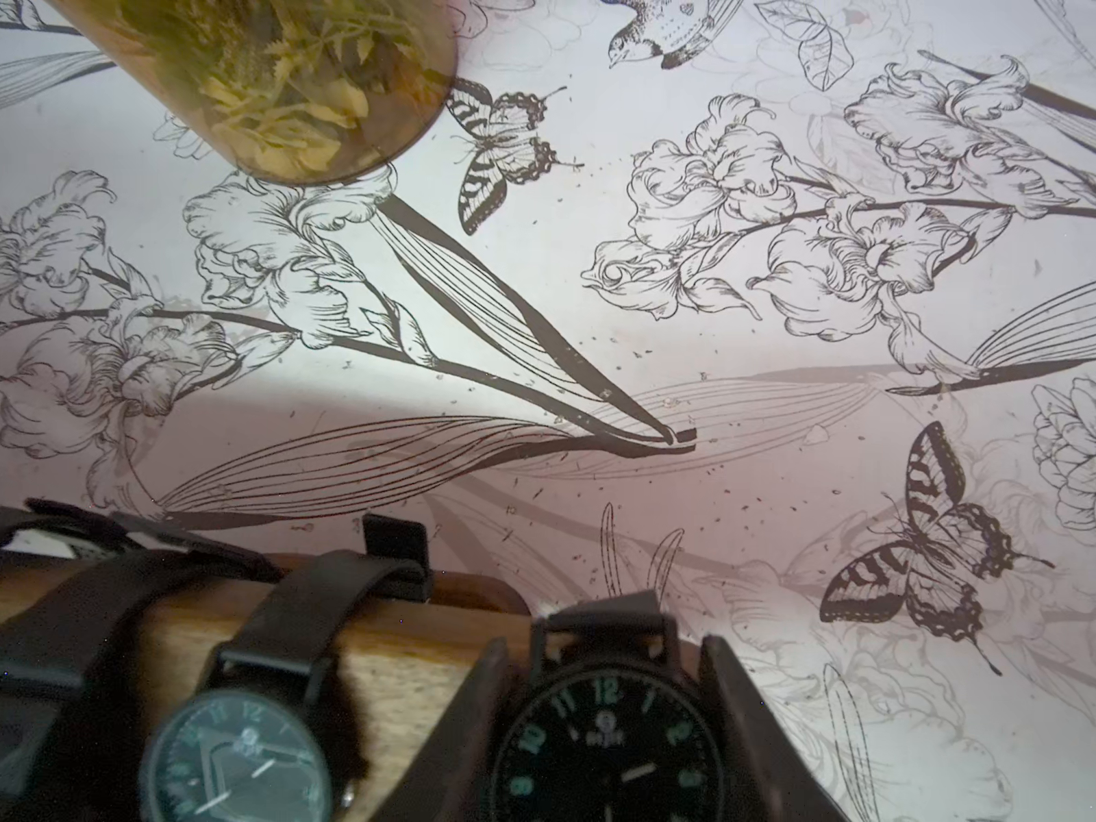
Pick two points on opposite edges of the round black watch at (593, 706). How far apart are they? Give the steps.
True size ≈ 3.1 cm
Opposite edges: (509, 706), (701, 706)
Apparent size = 701 − 509 = 192 px
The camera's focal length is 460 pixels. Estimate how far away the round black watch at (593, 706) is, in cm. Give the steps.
Distance from the camera = focal length × true size ÷ apparent size = 460 × 3.1 ÷ 192 = 7.4 cm
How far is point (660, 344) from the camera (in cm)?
21.0
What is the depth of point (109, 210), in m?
0.239
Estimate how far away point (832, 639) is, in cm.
17.7
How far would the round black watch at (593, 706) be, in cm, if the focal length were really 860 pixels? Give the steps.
Distance from the camera = focal length × true size ÷ apparent size = 860 × 3.1 ÷ 192 = 13.9 cm
